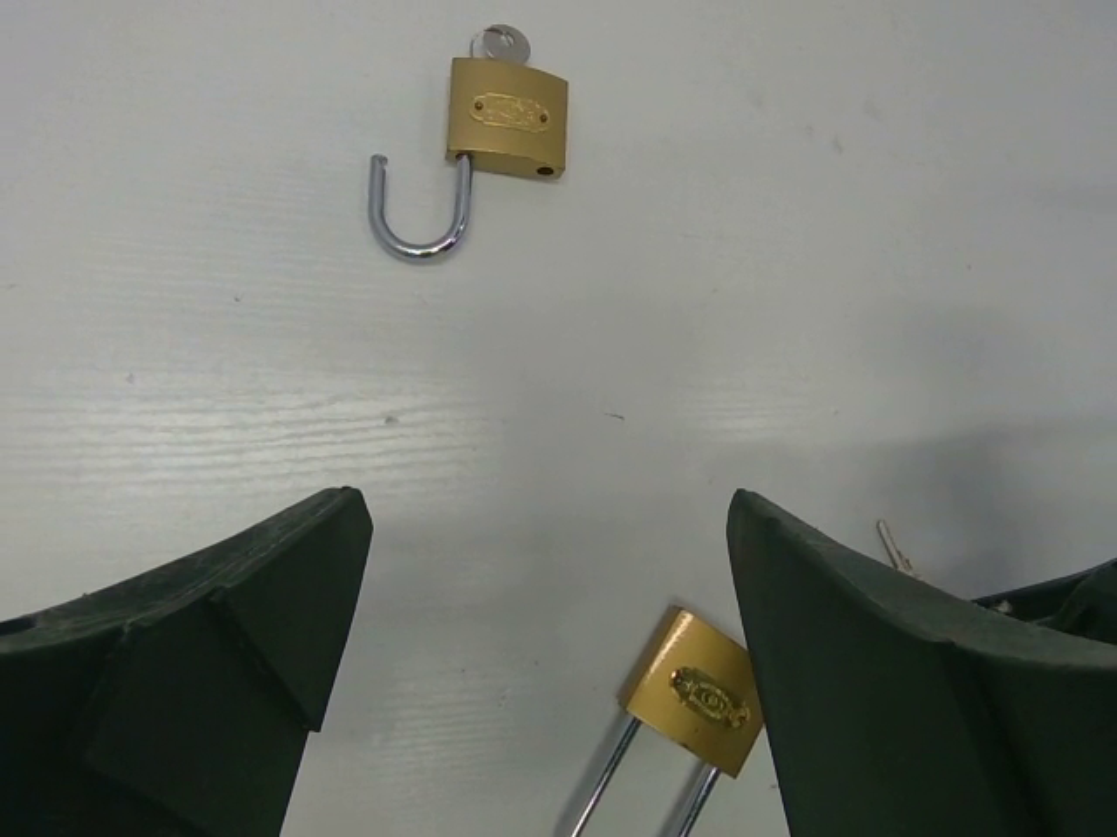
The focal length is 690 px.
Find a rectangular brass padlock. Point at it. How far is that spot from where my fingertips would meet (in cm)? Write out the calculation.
Where the fingertips would meet: at (545, 499), depth ≈ 15.0 cm
Rectangular brass padlock: at (507, 105), depth ≈ 26.8 cm
Ahead = object depth - fingertip depth = 26.8 - 15.0 = 11.8 cm
Right of the fingertips ≈ -1.9 cm
Down from the fingertips ≈ -14.2 cm
Distance = √(ahead² + right² + down²) = √(11.8² + (-1.9)² + (-14.2)²) = 18.6 cm
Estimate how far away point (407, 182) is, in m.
0.27
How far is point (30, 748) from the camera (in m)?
0.06
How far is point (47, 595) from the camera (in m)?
0.22
